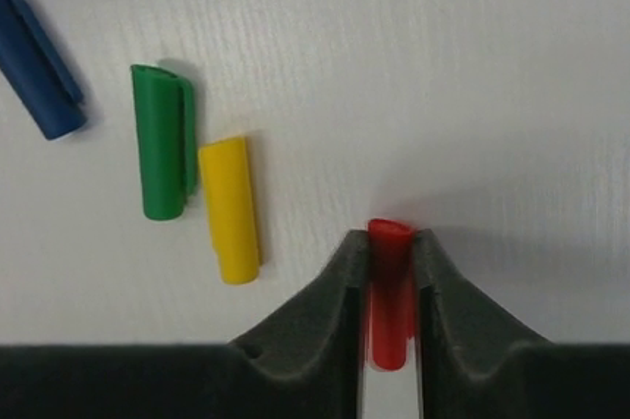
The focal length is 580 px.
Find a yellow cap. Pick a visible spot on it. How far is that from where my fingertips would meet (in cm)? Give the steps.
Where the fingertips would meet: pixel (390, 241), depth ≈ 15.0 cm
Yellow cap: pixel (229, 210), depth ≈ 15.4 cm
Forward = object depth - fingertip depth = 15.4 - 15.0 = 0.4 cm
Right of the fingertips ≈ -4.3 cm
Down from the fingertips ≈ -0.8 cm
Total distance = √(forward² + right² + down²) = √(0.4² + (-4.3)² + (-0.8)²) = 4.4 cm
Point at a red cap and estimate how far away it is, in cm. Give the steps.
Position in the image: (387, 305)
Edge pixels: (391, 220), (391, 371)
Span in the image = 371 - 220 = 151 px
Physical span ≈ 4.1 cm
Distance = focal length × physical span / span in the image = 580 × 4.1 / 151 = 15.7 cm
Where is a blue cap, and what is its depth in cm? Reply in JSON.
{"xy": [19, 63], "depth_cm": 14.9}
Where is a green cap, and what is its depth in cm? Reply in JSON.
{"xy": [161, 161], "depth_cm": 15.3}
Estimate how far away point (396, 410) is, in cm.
17.5
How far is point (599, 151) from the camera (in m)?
0.143
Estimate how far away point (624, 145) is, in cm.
14.2
